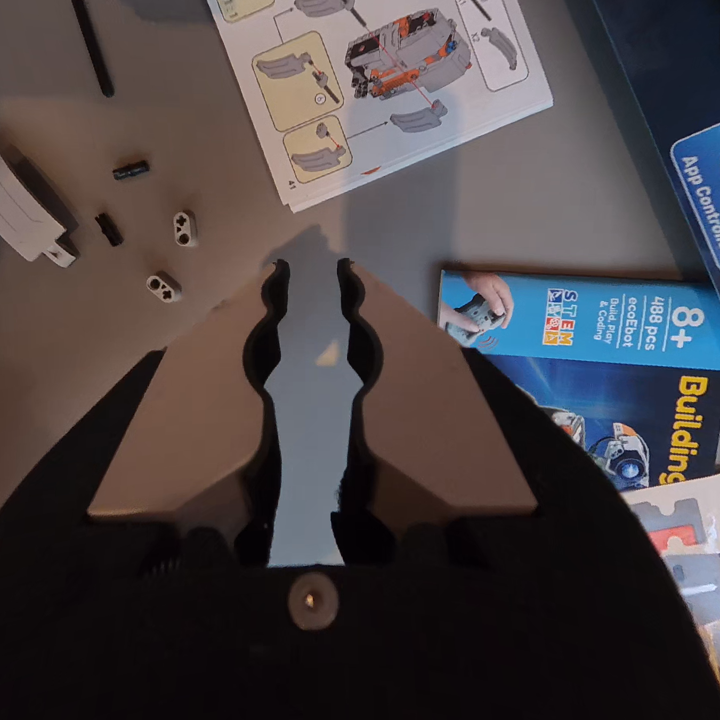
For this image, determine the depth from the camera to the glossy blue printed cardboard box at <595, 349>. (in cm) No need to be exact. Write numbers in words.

Twenty centimetres.

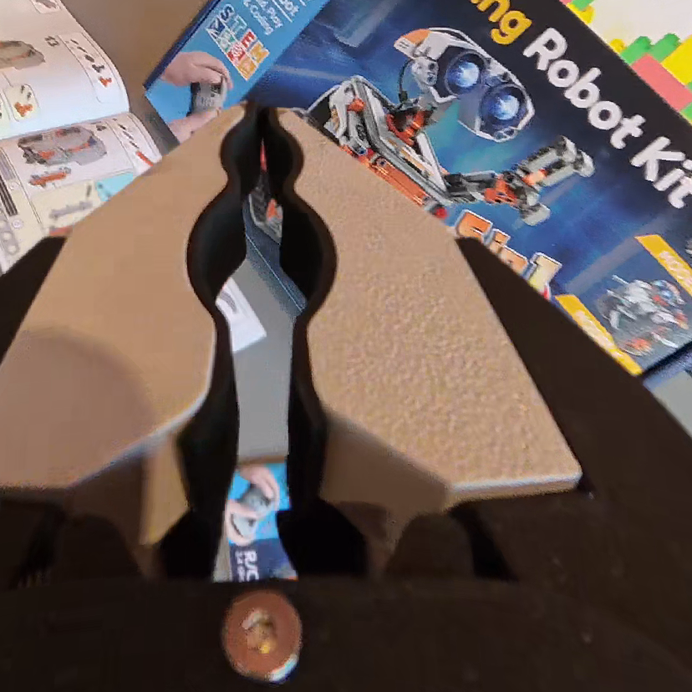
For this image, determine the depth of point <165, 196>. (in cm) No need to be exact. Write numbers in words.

Ten centimetres.

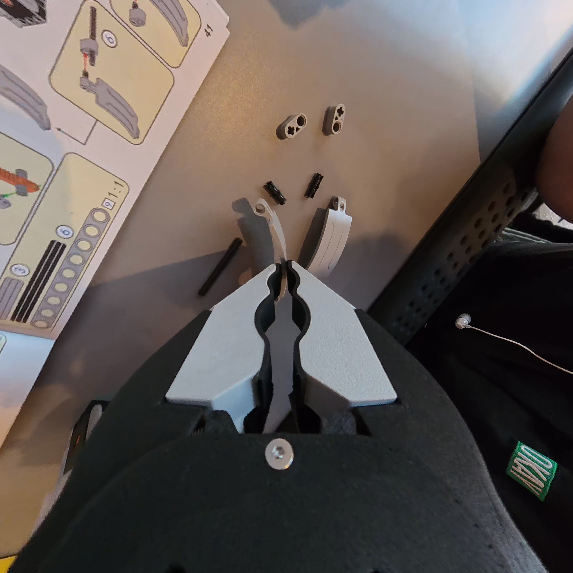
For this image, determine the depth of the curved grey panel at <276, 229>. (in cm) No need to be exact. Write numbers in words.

Thirteen centimetres.

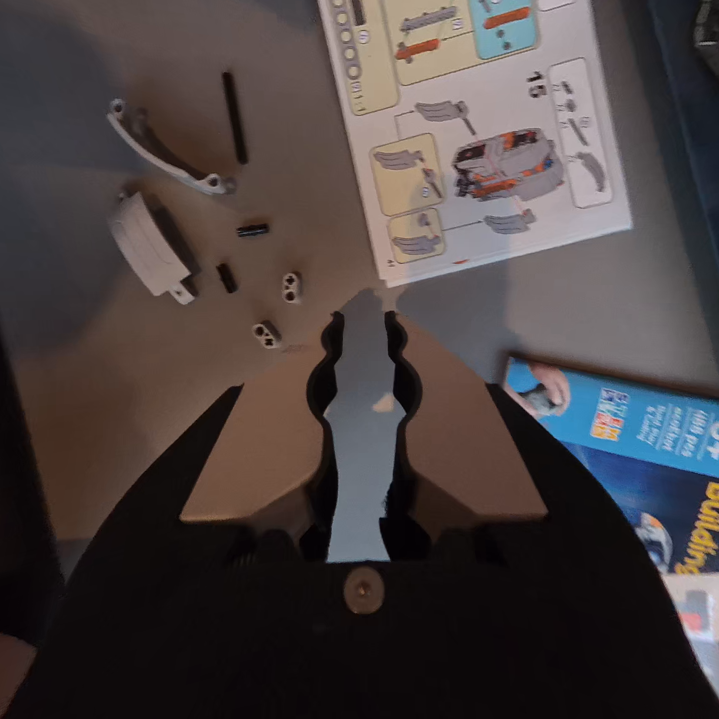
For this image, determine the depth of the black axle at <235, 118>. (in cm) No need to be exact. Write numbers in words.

Eighteen centimetres.

